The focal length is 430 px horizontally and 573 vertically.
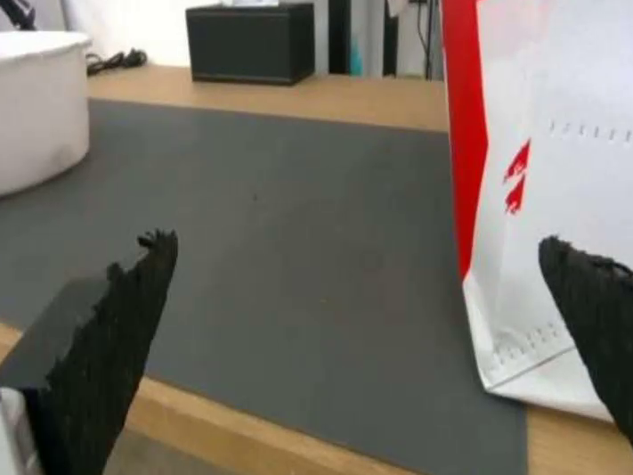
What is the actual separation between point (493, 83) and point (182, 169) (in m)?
0.364

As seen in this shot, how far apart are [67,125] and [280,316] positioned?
303 millimetres

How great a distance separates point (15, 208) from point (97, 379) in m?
0.419

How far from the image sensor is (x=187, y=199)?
42.1cm

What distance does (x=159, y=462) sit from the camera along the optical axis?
49.01 inches

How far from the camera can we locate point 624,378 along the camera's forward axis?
9.4 cm

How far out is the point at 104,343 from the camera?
89 millimetres

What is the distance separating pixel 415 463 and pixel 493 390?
0.053m

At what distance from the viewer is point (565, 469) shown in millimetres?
189

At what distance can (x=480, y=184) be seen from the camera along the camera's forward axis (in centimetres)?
21.1

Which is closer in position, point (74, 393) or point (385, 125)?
point (74, 393)

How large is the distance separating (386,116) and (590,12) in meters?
0.445

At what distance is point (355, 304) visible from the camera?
11.24 inches

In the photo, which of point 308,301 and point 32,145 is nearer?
point 308,301

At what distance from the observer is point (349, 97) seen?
0.692 m

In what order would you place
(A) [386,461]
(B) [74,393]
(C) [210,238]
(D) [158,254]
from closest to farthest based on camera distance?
(B) [74,393], (D) [158,254], (A) [386,461], (C) [210,238]

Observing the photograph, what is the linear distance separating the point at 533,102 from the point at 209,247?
251mm

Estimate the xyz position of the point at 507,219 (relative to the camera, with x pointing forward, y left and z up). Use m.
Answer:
(0.199, -0.088, 0.006)

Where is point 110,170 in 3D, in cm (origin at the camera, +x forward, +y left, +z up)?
(48.6, 22.9, 5.6)

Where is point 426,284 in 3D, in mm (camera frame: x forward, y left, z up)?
(297, -76, -24)

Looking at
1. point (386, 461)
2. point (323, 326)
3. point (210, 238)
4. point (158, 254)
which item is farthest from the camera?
point (210, 238)

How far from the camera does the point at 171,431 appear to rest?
0.231 metres

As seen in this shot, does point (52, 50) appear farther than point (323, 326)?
Yes
